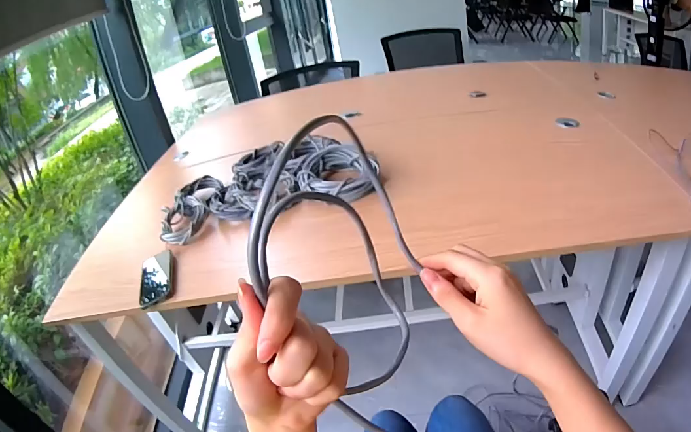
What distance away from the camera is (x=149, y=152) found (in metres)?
1.373

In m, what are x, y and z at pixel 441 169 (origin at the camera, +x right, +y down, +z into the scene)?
(0.200, -0.101, 0.834)

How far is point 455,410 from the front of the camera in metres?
0.590

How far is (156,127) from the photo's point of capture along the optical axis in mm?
1386

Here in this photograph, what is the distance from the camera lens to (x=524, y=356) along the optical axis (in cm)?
24.6

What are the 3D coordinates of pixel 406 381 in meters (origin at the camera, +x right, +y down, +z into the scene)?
(0.175, 0.495, 1.131)

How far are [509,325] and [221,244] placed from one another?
0.632 metres

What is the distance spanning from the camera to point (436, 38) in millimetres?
2224

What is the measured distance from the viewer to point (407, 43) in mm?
2214

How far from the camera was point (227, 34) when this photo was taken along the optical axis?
7.571 feet

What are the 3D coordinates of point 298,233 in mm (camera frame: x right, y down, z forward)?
(-89, 33, 766)

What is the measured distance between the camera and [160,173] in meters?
1.258

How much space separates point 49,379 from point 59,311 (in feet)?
2.423

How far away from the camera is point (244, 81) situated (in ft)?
8.105
